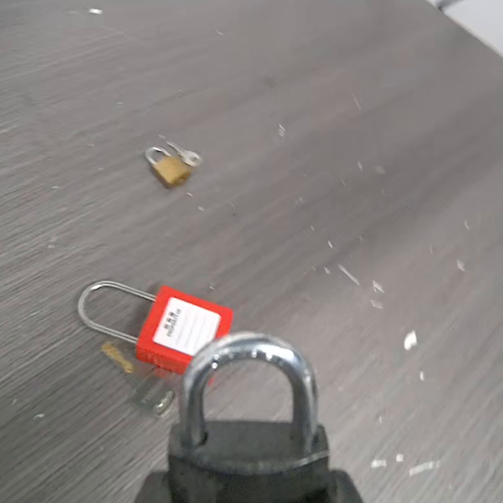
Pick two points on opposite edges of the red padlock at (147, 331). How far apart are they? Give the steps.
Physical size ≈ 4.1 cm
Edges: (138, 359), (164, 286)
Size in the image = √((164 - 138)² + (359 - 286)²) = 77 px
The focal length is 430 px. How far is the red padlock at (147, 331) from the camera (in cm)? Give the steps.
Distance = focal length · physical size / size in the image = 430 · 4.1 / 77 = 22.9 cm
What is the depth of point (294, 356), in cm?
8.3
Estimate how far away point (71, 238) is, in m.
0.281
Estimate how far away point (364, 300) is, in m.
0.297
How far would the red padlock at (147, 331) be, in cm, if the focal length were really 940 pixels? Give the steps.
Distance = focal length · physical size / size in the image = 940 · 4.1 / 77 = 50.1 cm
